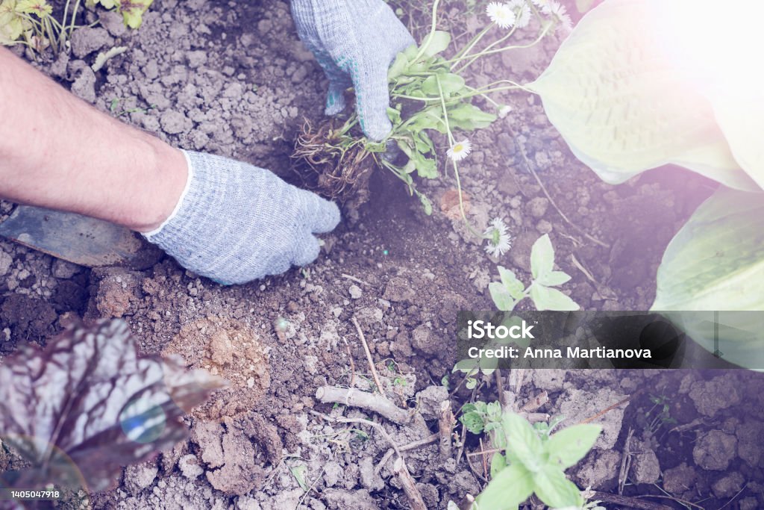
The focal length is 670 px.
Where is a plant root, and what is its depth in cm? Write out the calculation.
Location: (333, 164)
Edge pixels: (300, 132), (368, 198)
Size in pixels = √((368 − 300)² + (198 − 132)²) = 95 px
True size ≈ 9.1 cm
Depth = focal length × true size / size in pixels = 670 × 9.1 / 95 = 64.2 cm
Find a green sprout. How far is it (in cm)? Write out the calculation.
Location: (538, 284)
Edge pixels: (491, 298), (566, 273)
Size in pixels = √((566 − 491)² + (298 − 273)²) = 79 px
True size ≈ 6.2 cm
Depth = focal length × true size / size in pixels = 670 × 6.2 / 79 = 52.6 cm
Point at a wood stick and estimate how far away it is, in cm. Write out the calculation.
Location: (363, 402)
Edge pixels: (315, 390), (410, 416)
Size in pixels = √((410 − 315)² + (416 − 390)²) = 98 px
True size ≈ 8.4 cm
Depth = focal length × true size / size in pixels = 670 × 8.4 / 98 = 57.4 cm
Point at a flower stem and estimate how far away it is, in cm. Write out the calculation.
Location: (453, 160)
Edge pixels: (437, 75), (477, 235)
Size in pixels = √((477 − 437)² + (235 − 75)²) = 165 px
True size ≈ 14.5 cm
Depth = focal length × true size / size in pixels = 670 × 14.5 / 165 = 58.9 cm
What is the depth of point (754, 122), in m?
0.513
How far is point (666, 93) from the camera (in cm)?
54.7
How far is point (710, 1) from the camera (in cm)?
54.5
